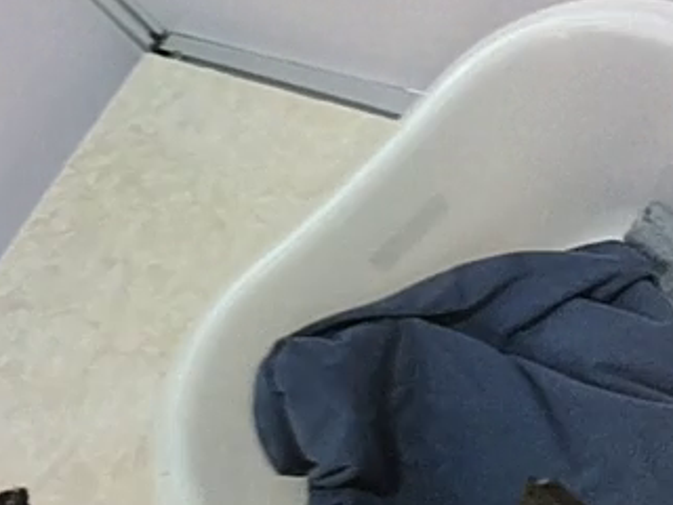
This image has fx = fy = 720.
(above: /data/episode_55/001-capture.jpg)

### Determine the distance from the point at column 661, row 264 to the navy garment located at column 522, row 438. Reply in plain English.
~9.7 centimeters

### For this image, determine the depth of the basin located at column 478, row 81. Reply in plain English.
About 30.0 centimeters.

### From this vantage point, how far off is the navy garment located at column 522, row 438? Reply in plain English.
I'd estimate 29.1 centimeters.

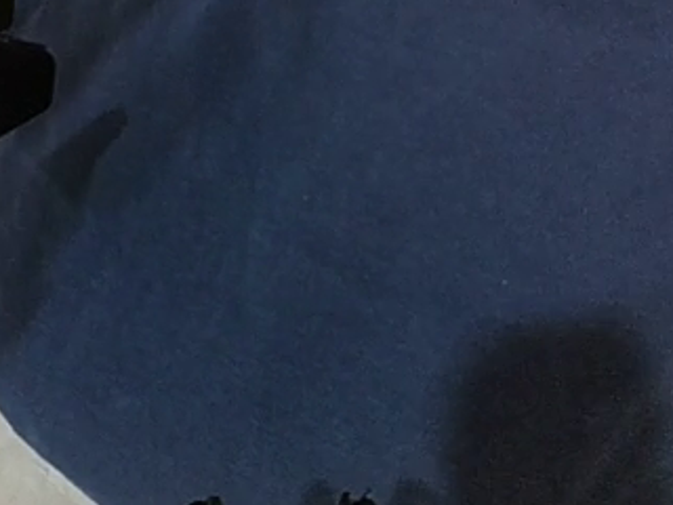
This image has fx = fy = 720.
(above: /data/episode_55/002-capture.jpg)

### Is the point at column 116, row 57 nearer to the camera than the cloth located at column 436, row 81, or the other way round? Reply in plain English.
The cloth located at column 436, row 81 is in front.

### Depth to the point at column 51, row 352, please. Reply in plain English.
About 18.3 centimeters.

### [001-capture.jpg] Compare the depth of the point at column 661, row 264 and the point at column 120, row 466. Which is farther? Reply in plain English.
The point at column 120, row 466.

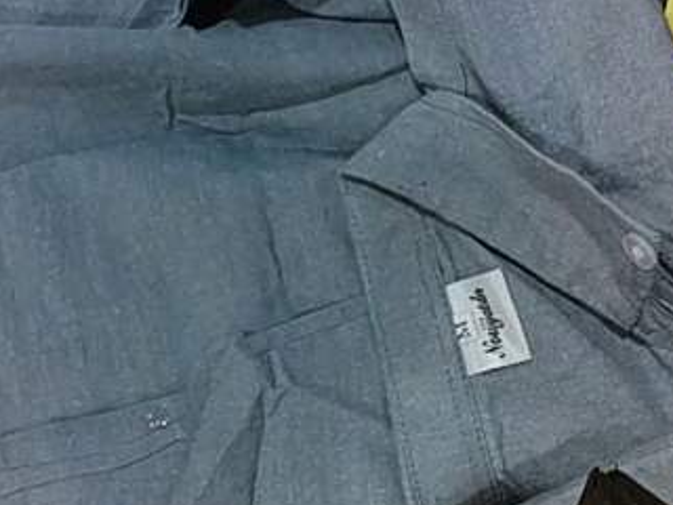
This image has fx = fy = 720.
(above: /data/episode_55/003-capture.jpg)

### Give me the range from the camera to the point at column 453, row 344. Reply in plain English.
I'd estimate 24.9 centimeters.

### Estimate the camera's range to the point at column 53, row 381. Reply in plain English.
27.2 centimeters from the camera.

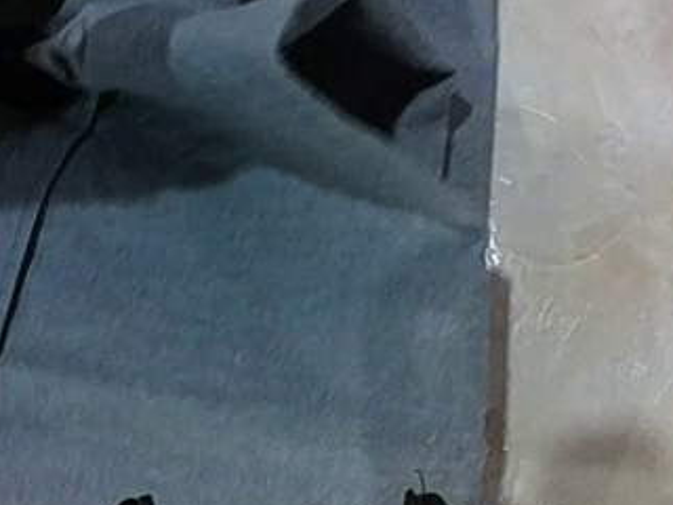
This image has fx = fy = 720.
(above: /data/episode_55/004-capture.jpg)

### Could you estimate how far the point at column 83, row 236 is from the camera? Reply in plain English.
The camera is 20.5 centimeters from the point at column 83, row 236.

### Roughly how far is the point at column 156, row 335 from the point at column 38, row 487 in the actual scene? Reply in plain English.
I get 6.1 centimeters.

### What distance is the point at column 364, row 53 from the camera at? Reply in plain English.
I'd estimate 19.4 centimeters.

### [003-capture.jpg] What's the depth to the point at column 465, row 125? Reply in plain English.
I'd estimate 24.7 centimeters.

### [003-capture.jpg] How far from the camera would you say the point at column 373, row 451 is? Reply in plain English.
Estimated at 24.8 centimeters.

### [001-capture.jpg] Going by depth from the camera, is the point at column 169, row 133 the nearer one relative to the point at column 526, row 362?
No

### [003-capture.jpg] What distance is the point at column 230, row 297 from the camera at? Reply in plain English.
26.6 centimeters, roughly.

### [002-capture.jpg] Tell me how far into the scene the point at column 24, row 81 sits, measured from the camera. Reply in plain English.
The point at column 24, row 81 sits about 14.9 centimeters away.

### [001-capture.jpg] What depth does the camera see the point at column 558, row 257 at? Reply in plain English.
About 31.5 centimeters from the camera.

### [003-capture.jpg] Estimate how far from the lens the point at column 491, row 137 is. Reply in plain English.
Roughly 24.4 centimeters from the viewpoint.

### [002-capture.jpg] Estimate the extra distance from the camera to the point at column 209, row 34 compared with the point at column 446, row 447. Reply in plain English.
The point at column 209, row 34 sits 3.1 centimeters further back.

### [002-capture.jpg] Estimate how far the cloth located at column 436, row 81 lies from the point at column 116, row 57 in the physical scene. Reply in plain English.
8.9 centimeters or so.

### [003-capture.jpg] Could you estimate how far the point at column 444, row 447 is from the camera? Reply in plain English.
About 24.2 centimeters from the camera.

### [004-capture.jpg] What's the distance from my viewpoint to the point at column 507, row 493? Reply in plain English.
Depth: 18.6 centimeters.

